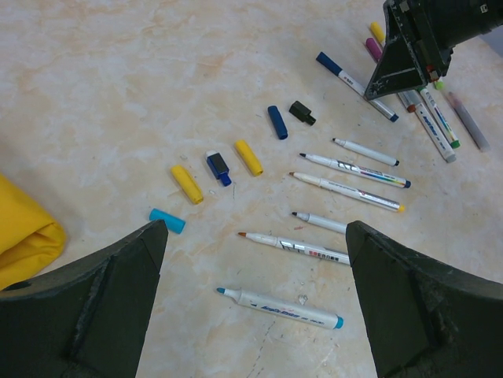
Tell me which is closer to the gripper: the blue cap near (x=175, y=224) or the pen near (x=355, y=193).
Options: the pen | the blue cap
the blue cap
